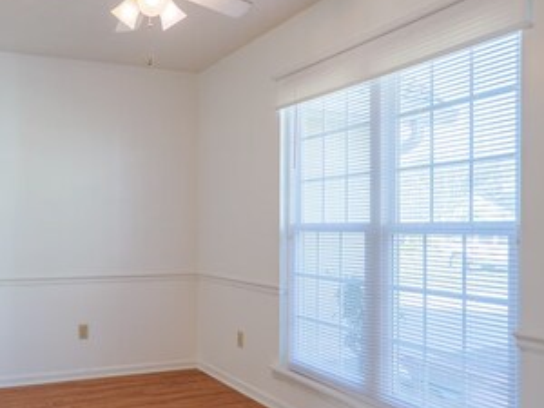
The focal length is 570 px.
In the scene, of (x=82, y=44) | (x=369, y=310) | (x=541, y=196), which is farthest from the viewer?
(x=82, y=44)

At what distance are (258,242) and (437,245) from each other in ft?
4.87

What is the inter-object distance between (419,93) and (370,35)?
0.43 m

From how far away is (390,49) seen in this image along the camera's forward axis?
2925 millimetres

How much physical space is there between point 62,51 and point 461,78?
9.11 ft

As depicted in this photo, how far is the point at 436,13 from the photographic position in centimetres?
271

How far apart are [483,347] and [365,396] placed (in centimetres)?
77

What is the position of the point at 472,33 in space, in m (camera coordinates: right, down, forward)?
(0.79, -0.69, 2.56)

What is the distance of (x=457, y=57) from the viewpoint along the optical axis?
105 inches

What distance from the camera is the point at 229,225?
4313 millimetres

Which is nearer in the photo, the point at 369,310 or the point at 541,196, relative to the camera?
the point at 541,196

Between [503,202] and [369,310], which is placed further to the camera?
[369,310]

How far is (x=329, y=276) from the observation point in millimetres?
3355

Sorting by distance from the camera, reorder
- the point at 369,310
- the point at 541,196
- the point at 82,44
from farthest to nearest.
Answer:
the point at 82,44, the point at 369,310, the point at 541,196

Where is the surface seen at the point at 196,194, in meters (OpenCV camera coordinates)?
(-0.65, -0.08, 4.78)

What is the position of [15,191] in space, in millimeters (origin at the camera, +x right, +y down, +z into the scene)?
(-1923, -101, 3990)

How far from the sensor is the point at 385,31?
9.65 feet

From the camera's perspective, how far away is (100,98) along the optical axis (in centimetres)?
437

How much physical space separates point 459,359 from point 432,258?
0.45 m

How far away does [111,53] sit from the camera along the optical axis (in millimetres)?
4144

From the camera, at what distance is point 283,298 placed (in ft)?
12.2

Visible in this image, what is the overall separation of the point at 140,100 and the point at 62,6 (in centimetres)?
138

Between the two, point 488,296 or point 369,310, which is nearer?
point 488,296
